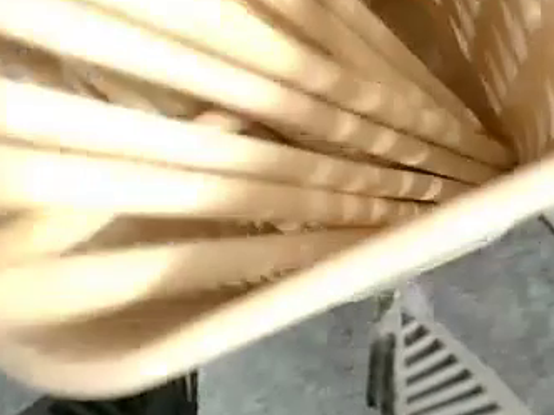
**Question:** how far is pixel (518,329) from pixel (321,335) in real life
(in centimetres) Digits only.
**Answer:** 5.1

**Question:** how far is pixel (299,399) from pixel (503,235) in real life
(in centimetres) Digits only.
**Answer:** 7.0

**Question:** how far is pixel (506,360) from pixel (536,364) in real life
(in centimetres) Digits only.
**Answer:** 0.7

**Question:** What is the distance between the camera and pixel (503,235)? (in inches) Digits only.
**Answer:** 8.0

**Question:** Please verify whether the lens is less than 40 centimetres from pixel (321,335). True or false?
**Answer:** true

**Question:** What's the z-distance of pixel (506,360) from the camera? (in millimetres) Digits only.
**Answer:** 200

